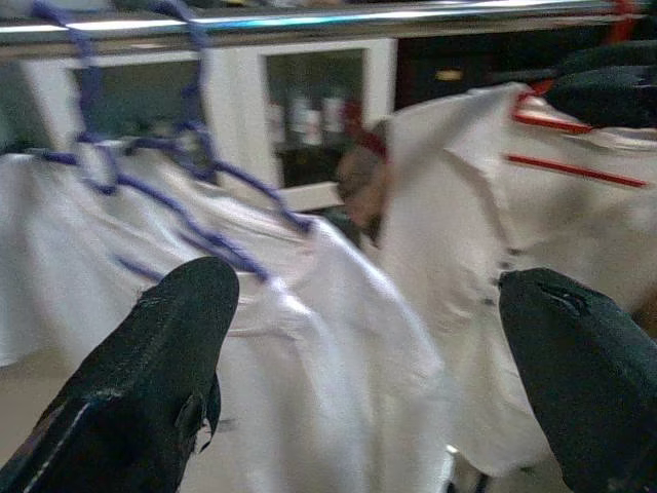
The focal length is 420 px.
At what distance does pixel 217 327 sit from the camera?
89 millimetres

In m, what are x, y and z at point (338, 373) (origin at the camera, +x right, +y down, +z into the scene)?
(0.006, 0.090, 0.294)

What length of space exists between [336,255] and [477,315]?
0.307 m

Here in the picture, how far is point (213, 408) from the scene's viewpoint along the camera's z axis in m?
0.087

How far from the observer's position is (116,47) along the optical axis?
0.231 metres

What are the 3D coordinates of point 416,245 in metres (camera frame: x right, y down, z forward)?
(0.102, 0.000, 0.494)

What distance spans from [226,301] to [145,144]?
0.797ft

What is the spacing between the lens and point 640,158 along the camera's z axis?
0.402 metres

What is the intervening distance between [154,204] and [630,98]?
0.329 meters

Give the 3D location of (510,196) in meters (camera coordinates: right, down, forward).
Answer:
(0.196, -0.053, 0.451)

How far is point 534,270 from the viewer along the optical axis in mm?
94

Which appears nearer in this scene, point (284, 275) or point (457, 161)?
point (284, 275)

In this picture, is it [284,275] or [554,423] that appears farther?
[284,275]

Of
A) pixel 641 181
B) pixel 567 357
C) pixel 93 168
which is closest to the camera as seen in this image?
pixel 567 357

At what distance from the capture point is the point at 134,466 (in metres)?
0.062

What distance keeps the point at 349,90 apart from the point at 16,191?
32.52 inches

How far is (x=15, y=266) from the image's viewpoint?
33.2cm

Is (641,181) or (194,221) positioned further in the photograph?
(641,181)

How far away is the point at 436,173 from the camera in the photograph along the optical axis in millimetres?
451

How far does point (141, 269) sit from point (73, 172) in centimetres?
8.0

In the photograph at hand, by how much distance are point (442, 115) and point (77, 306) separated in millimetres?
381

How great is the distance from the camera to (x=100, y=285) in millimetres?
321

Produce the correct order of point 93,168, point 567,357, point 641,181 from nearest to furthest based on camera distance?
point 567,357 < point 93,168 < point 641,181
